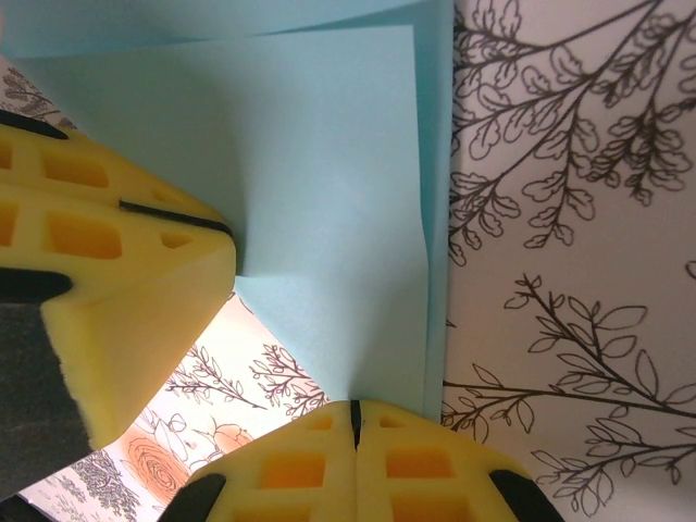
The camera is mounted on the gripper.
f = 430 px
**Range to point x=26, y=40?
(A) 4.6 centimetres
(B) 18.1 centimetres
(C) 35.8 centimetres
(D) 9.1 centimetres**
(D)

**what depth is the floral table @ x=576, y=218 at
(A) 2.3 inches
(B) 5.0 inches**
(A)

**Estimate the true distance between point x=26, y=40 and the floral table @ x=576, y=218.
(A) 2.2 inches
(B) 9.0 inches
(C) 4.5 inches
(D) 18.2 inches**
(C)

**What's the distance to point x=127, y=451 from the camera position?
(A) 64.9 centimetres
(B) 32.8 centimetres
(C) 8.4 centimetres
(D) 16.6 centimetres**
(D)

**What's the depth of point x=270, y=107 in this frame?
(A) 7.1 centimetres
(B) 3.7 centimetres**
(A)

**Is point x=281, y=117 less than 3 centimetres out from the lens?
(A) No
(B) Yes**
(A)

